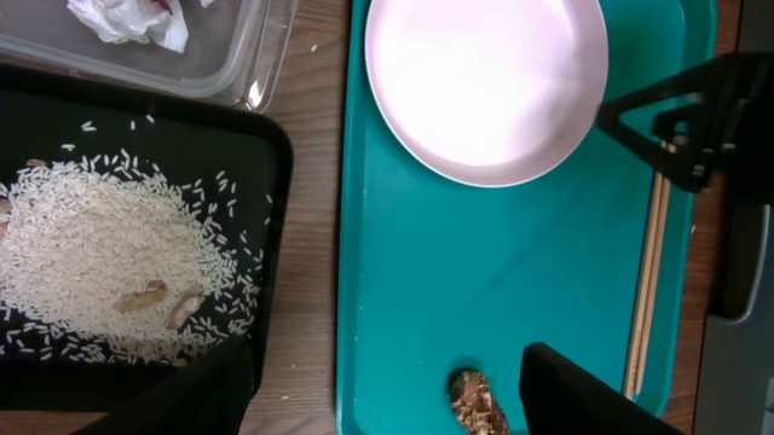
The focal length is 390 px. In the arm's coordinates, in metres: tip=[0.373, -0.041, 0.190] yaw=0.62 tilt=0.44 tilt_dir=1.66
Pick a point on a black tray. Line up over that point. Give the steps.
Black tray: pixel (206, 139)
Spot straight below the gripper: (323, 243)
Offset right in the image ~ -0.077 m
Offset up in the image ~ 0.071 m
Image right, in the arm's axes = (cos(yaw), sin(yaw)) = (cos(0.62), sin(0.62)) = (0.814, 0.581)
Image up, in the arm's axes = (-sin(yaw), cos(yaw)) = (-0.581, 0.814)
Move = offset right * image right + offset up * image up = -0.077 * (0.814, 0.581) + 0.071 * (-0.581, 0.814) = (-0.104, 0.013) m
Goal = tip + move = (0.373, -0.041) + (-0.104, 0.013) = (0.269, -0.028) m
Length of the move = sqrt((-0.104)**2 + 0.013**2) = 0.105 m
Lined up to begin with (within 0.02 m)? 0.105 >= 0.02, so no
